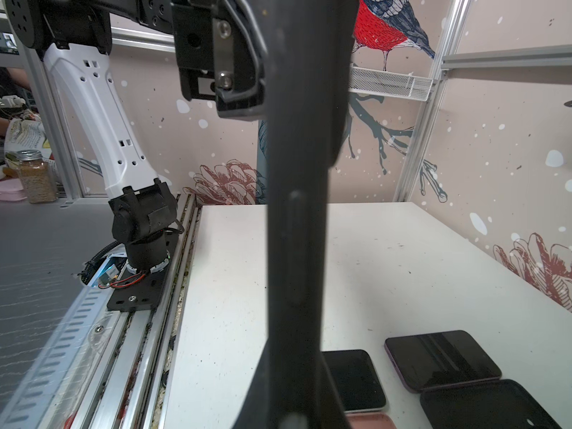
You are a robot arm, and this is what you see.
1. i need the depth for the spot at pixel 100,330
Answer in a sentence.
Seen from the camera, the spot at pixel 100,330 lies at a depth of 0.344 meters.
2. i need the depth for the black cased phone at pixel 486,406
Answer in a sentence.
Seen from the camera, the black cased phone at pixel 486,406 lies at a depth of 0.060 meters.
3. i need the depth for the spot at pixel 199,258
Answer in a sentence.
Seen from the camera, the spot at pixel 199,258 lies at a depth of 0.494 meters.
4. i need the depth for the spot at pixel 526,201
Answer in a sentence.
Seen from the camera, the spot at pixel 526,201 lies at a depth of 0.535 meters.
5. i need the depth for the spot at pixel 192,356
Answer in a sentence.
Seen from the camera, the spot at pixel 192,356 lies at a depth of 0.325 meters.
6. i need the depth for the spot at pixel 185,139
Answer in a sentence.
Seen from the camera, the spot at pixel 185,139 lies at a depth of 0.674 meters.
